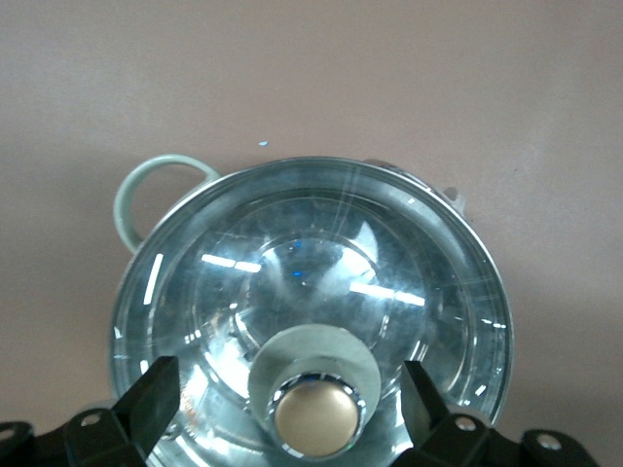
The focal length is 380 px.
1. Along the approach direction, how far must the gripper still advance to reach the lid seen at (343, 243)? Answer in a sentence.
In the gripper's forward direction, the gap from the tips to the lid measures 15.3 cm.
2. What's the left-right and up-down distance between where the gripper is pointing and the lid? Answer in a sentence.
To center the lid on the tool axis, the gripper moves 3.4 cm to the right and 4.4 cm up.
